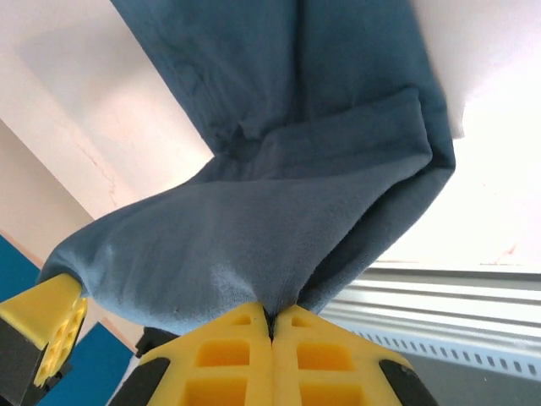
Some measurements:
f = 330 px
greater camera distance (point (x=56, y=275), point (x=493, y=249)) - Point (x=493, y=249).
camera depth of point (x=101, y=140) - 45 centimetres.
distance between point (x=277, y=93) and point (x=439, y=97) - 10 centimetres.
point (x=494, y=294) depth value - 28 centimetres.
foreground pick, point (x=439, y=97) vs point (x=277, y=93) - Point (x=439, y=97).
depth of point (x=528, y=213) - 22 centimetres.
